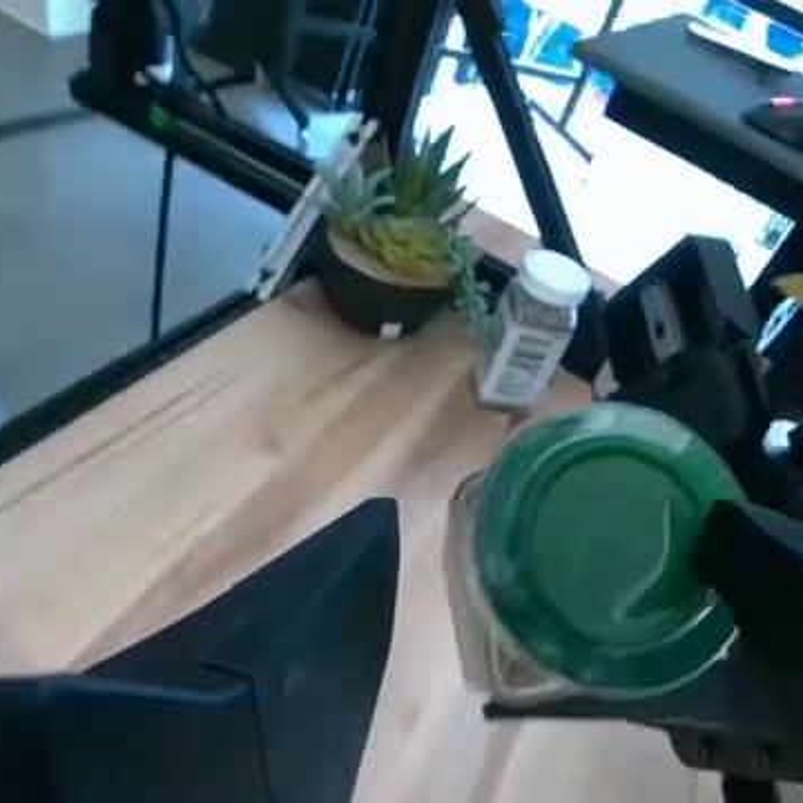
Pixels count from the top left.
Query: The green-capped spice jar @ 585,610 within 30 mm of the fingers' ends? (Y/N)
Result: Y.
